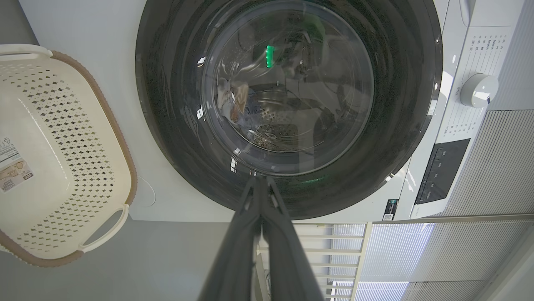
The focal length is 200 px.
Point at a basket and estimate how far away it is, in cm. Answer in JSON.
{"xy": [69, 179], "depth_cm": 41.0}
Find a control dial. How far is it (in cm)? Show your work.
Pixel: (481, 86)
Edges: (475, 107), (483, 74)
Size in pixels = √((483 − 475)² + (107 − 74)²) = 34 px
Actual size ≈ 5.2 cm
Distance = focal length × actual size ÷ size in pixels = 200 × 5.2 ÷ 34 = 30.6 cm
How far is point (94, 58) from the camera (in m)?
0.35
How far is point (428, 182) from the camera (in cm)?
39.7
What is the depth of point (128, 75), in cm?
35.1
